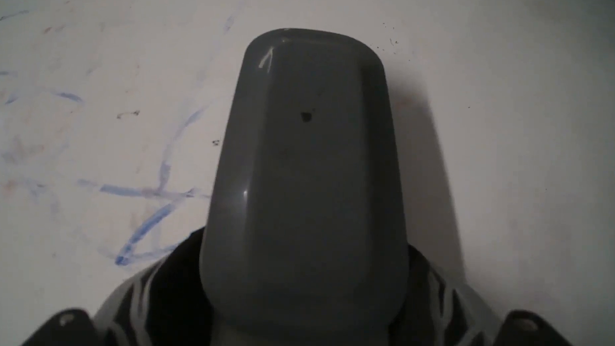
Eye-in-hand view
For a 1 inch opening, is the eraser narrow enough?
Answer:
No.
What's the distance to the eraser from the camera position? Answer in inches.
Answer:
4 inches.
